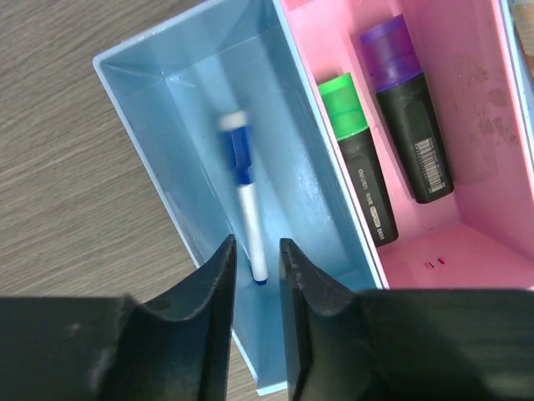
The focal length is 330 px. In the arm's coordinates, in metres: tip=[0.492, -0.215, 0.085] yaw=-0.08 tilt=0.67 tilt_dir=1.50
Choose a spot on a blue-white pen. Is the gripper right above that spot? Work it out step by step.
Blue-white pen: at (232, 124)
Where the gripper would land: (262, 210)
Offset right in the image: about -0.017 m
Offset up in the image: about 0.053 m
Image right, in the arm's axes = (cos(yaw), sin(yaw)) = (cos(-0.08), sin(-0.08)) = (0.997, -0.080)
Image up, in the arm's axes = (-sin(yaw), cos(yaw)) = (0.080, 0.997)
Move = offset right * image right + offset up * image up = -0.017 * (0.997, -0.080) + 0.053 * (0.080, 0.997) = (-0.013, 0.054) m
Goal = tip + move = (0.492, -0.215) + (-0.013, 0.054) = (0.479, -0.161) m
Length of the move = sqrt((-0.013)^2 + 0.054^2) = 0.056 m
Lined up (within 0.02 m)? 0.056 >= 0.02, so no
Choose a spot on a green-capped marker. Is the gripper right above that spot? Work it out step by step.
Green-capped marker: at (338, 92)
Where the gripper would land: (262, 210)
Offset right in the image: about 0.042 m
Offset up in the image: about 0.070 m
Image right, in the arm's axes = (cos(yaw), sin(yaw)) = (cos(-0.08), sin(-0.08)) = (0.997, -0.080)
Image up, in the arm's axes = (-sin(yaw), cos(yaw)) = (0.080, 0.997)
Move = offset right * image right + offset up * image up = 0.042 * (0.997, -0.080) + 0.070 * (0.080, 0.997) = (0.047, 0.066) m
Goal = tip + move = (0.492, -0.215) + (0.047, 0.066) = (0.539, -0.149) m
Length of the move = sqrt(0.047^2 + 0.066^2) = 0.081 m
Lined up (within 0.02 m)? 0.081 >= 0.02, so no
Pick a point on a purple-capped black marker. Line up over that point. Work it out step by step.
Purple-capped black marker: at (397, 77)
Where the gripper would land: (262, 210)
Offset right in the image: about 0.073 m
Offset up in the image: about 0.077 m
Image right, in the arm's axes = (cos(yaw), sin(yaw)) = (cos(-0.08), sin(-0.08)) = (0.997, -0.080)
Image up, in the arm's axes = (-sin(yaw), cos(yaw)) = (0.080, 0.997)
Move = offset right * image right + offset up * image up = 0.073 * (0.997, -0.080) + 0.077 * (0.080, 0.997) = (0.079, 0.071) m
Goal = tip + move = (0.492, -0.215) + (0.079, 0.071) = (0.571, -0.144) m
Length of the move = sqrt(0.079^2 + 0.071^2) = 0.106 m
Already lined up (within 0.02 m)? 0.106 >= 0.02, so no
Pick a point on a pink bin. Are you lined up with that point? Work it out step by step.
Pink bin: at (470, 238)
Where the gripper would land: (262, 210)
Offset right in the image: about 0.123 m
Offset up in the image: about -0.012 m
Image right, in the arm's axes = (cos(yaw), sin(yaw)) = (cos(-0.08), sin(-0.08)) = (0.997, -0.080)
Image up, in the arm's axes = (-sin(yaw), cos(yaw)) = (0.080, 0.997)
Move = offset right * image right + offset up * image up = 0.123 * (0.997, -0.080) + (-0.012) * (0.080, 0.997) = (0.122, -0.022) m
Goal = tip + move = (0.492, -0.215) + (0.122, -0.022) = (0.614, -0.237) m
Length of the move = sqrt(0.122^2 + (-0.022)^2) = 0.124 m
Lined up (within 0.02 m)? 0.124 >= 0.02, so no
